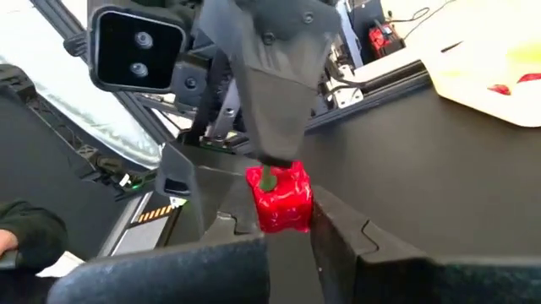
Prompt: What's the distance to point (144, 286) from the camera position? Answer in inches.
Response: 1.6 inches

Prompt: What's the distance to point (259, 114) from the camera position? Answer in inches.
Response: 3.8 inches

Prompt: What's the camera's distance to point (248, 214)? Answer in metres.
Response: 0.082 metres

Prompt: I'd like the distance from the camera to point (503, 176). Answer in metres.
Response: 0.323 metres

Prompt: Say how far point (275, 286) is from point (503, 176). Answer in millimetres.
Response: 309 millimetres

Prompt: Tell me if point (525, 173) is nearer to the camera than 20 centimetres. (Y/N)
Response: N

